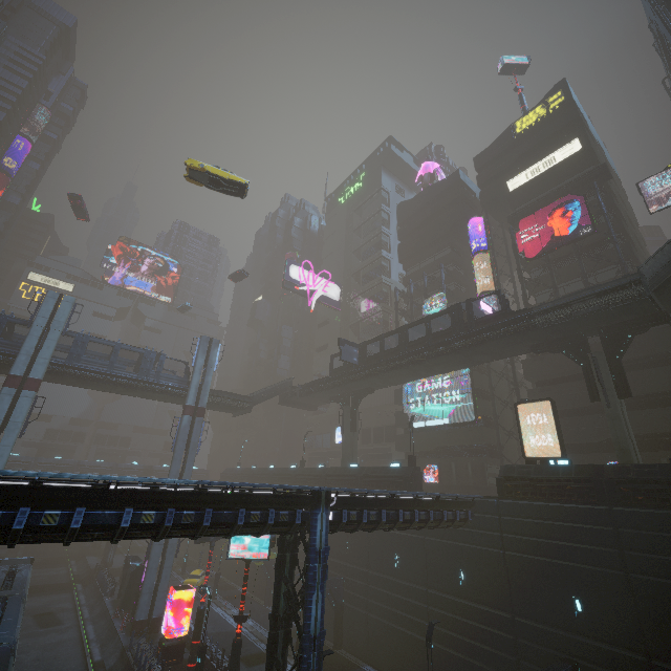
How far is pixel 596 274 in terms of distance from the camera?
31766mm

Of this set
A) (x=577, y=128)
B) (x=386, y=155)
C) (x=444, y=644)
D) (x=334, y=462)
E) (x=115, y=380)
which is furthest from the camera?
(x=386, y=155)

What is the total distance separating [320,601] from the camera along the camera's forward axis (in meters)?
14.2

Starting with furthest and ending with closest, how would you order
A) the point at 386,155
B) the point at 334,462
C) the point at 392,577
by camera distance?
the point at 386,155
the point at 334,462
the point at 392,577

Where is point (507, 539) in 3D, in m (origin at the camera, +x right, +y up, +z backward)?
(10.51, -12.43, -20.45)

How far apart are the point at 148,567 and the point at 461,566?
2629cm

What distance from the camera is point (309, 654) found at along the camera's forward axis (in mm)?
13383

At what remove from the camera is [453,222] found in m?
46.4

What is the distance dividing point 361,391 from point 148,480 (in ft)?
102

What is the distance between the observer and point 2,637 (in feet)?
56.9

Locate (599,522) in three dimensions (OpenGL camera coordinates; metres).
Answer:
(13.68, -9.71, -17.41)

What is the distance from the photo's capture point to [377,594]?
86.7 feet

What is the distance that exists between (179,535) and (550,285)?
37.9 meters

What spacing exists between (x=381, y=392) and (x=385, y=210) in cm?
3923

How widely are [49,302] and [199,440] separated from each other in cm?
1890

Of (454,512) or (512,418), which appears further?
(512,418)

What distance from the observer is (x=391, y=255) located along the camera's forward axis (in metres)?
67.1

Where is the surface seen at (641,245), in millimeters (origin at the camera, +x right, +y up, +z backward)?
(33676, 9878, -36969)

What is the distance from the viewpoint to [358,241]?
7338 centimetres

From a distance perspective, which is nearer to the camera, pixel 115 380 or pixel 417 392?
pixel 115 380

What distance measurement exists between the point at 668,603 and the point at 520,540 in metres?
6.29

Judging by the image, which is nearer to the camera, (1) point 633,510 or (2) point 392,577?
(1) point 633,510

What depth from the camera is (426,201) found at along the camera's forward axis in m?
52.3
